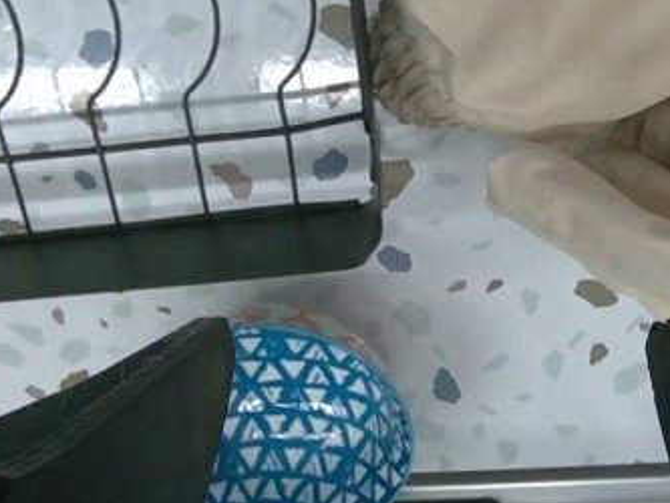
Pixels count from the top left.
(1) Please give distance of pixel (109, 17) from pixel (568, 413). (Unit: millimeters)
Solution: 270 mm
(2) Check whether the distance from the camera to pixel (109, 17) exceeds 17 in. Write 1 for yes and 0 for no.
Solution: 0
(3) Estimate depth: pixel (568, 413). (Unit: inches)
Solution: 15.0 in
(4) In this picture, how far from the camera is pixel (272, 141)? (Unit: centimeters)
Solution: 32.7 cm
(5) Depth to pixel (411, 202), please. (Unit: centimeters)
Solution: 33.4 cm
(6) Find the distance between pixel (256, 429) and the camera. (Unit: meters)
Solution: 0.382 m
